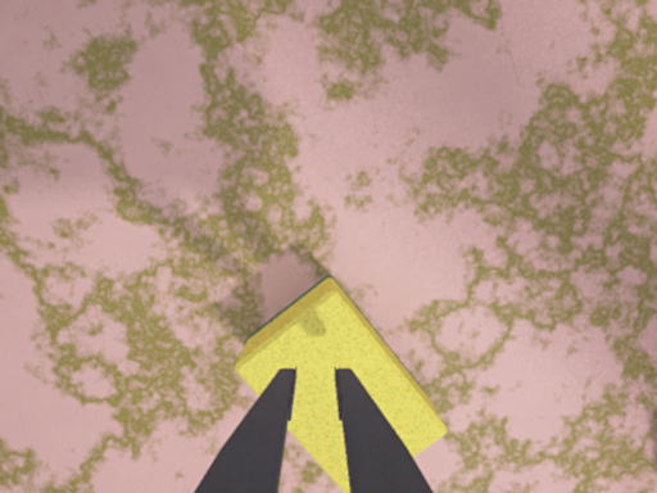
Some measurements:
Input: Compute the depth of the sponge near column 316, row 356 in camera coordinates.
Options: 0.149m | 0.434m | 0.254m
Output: 0.149m
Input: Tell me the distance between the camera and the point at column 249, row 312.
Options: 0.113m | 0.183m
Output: 0.183m
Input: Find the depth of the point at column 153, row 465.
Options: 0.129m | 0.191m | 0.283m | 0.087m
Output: 0.191m
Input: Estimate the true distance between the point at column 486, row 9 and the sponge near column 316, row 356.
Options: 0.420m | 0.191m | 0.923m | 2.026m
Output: 0.191m
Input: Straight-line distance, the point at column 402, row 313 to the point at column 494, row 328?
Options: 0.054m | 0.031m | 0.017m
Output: 0.054m
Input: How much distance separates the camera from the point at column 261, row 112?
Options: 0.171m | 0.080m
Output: 0.171m
